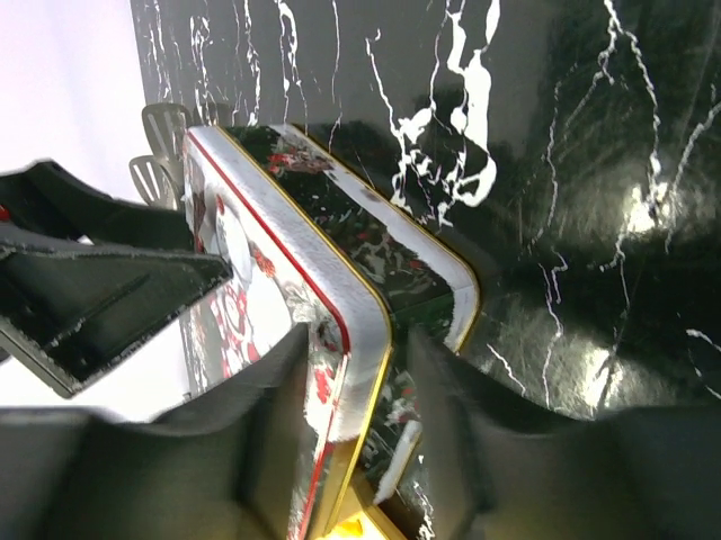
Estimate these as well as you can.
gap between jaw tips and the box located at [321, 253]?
Around 30mm.
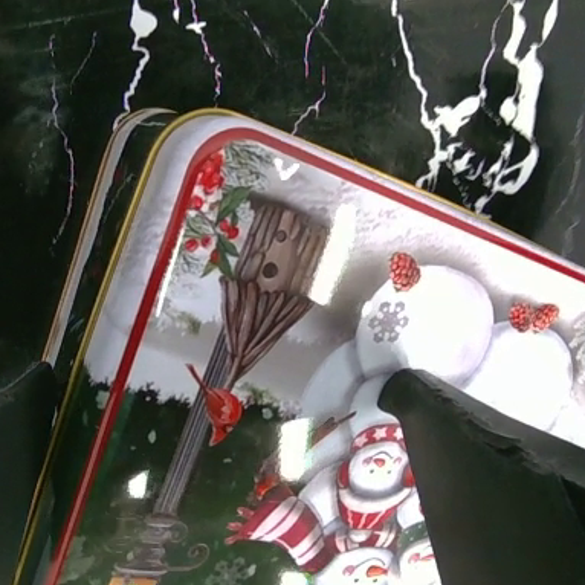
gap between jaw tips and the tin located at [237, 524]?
Around 34mm.
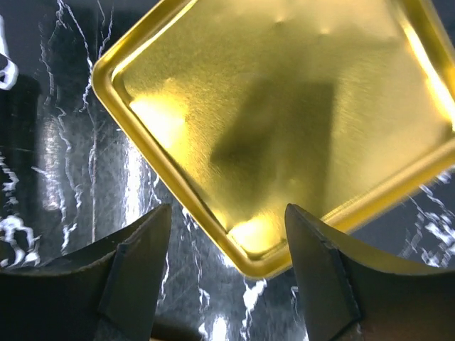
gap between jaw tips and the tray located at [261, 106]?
Around 70mm.
